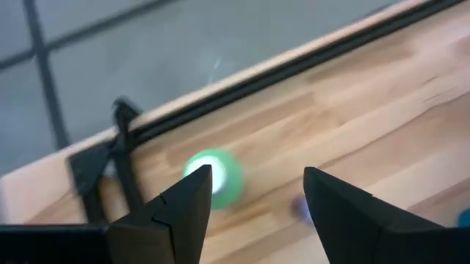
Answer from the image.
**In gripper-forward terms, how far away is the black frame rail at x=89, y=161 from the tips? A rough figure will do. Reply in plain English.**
It's 19 cm.

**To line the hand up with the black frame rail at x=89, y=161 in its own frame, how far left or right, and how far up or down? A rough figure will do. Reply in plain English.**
You'd move 21 cm to the left and 9 cm down.

